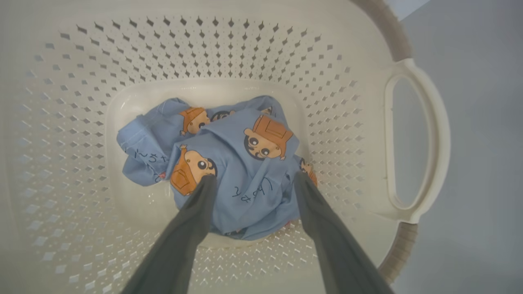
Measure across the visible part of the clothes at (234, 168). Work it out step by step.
True size ≈ 19.2 cm
Endpoints: (123, 171), (311, 166)
Size in pixels = sqrt((311 - 123)^2 + (171 - 166)^2) = 188 px
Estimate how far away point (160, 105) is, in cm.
21.6
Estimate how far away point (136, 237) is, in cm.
19.5
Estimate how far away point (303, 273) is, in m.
0.157
